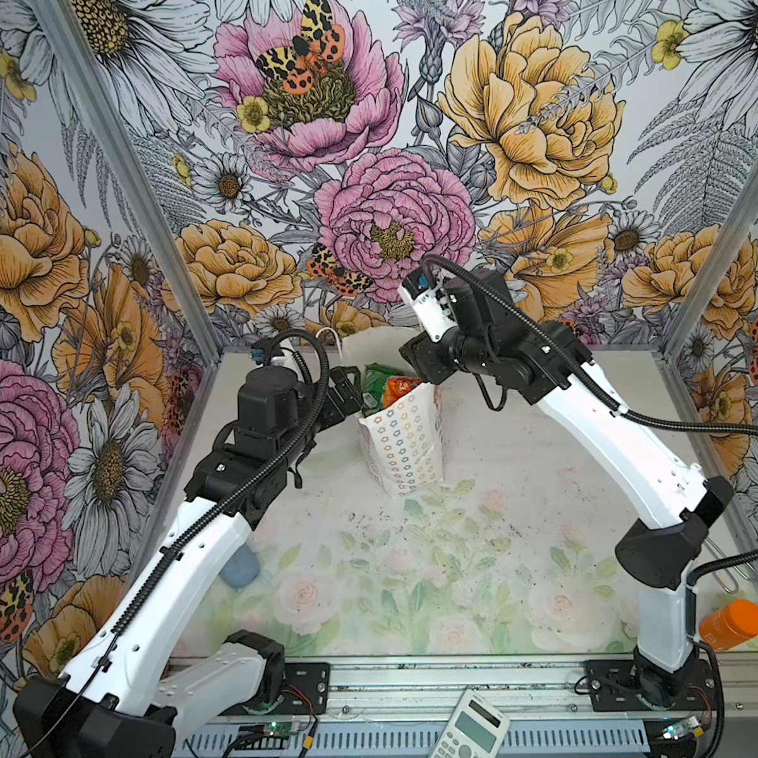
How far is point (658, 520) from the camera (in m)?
0.486
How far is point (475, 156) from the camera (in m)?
0.910
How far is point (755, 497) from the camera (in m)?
0.974
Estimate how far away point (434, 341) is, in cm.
63.4
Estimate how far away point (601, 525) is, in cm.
93.9
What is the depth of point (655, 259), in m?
1.080
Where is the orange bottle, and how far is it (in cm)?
(738, 622), 72.4 cm
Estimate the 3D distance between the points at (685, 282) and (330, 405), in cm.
93.2
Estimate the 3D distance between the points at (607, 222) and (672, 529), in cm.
74.3
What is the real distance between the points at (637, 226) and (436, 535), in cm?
76.9
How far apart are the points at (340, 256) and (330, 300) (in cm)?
13.2
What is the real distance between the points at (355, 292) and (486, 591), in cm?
71.8
